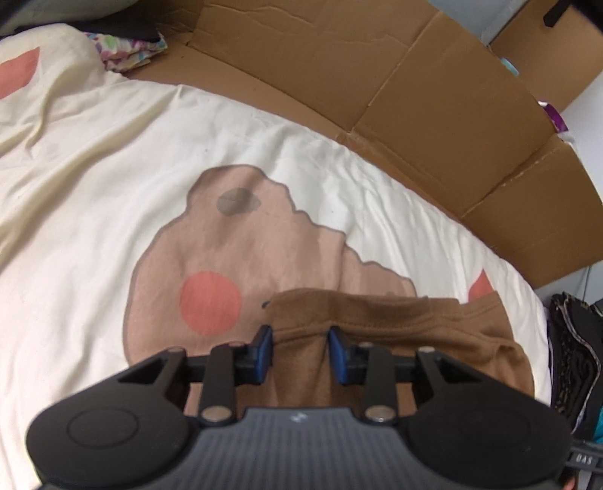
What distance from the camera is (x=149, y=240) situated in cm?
15.2

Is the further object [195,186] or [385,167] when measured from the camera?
[385,167]

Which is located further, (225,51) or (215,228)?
(225,51)

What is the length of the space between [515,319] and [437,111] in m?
0.314

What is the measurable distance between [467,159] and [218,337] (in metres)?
0.376

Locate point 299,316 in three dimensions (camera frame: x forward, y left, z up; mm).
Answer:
(146, 0, -29)

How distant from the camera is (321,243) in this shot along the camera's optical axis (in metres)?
0.208

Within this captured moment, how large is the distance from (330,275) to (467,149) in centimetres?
28.7

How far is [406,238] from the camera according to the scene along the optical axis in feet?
0.852

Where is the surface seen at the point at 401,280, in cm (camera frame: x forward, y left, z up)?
(23.1, -9.1, -1.6)

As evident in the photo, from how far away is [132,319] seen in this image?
0.428 feet

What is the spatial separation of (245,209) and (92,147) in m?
0.134

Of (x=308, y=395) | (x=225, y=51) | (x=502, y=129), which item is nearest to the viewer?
(x=308, y=395)

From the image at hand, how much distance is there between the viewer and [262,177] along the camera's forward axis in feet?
0.699

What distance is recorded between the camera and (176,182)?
0.176 metres

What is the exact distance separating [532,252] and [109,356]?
56.9 cm

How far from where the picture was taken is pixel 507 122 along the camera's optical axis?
248 millimetres

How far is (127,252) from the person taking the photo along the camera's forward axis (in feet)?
0.471

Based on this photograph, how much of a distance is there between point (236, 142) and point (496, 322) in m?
0.300

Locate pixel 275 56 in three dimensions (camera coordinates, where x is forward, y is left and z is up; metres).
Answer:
(0.308, 0.033, 0.291)

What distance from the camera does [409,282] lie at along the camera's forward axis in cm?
23.3

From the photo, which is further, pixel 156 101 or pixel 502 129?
pixel 502 129

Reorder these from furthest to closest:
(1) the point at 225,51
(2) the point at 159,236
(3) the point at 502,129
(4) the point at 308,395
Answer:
(1) the point at 225,51
(3) the point at 502,129
(2) the point at 159,236
(4) the point at 308,395
